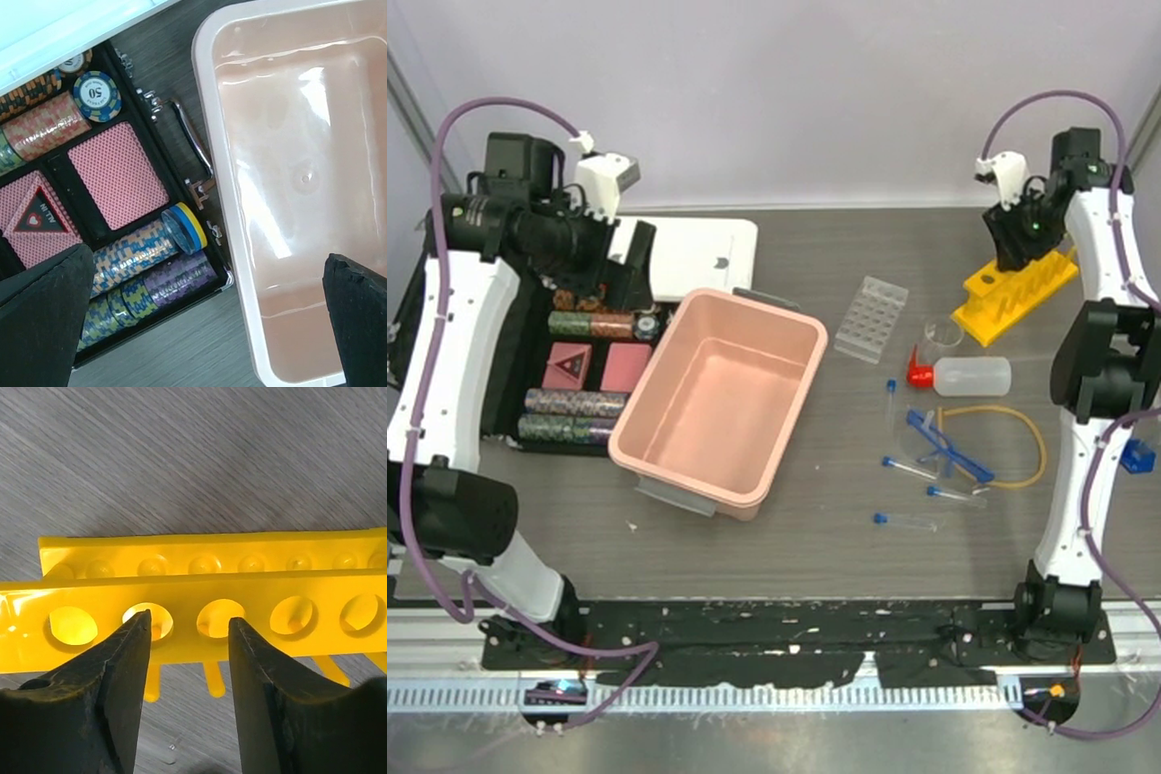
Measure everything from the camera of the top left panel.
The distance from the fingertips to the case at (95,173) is 26.2 centimetres.
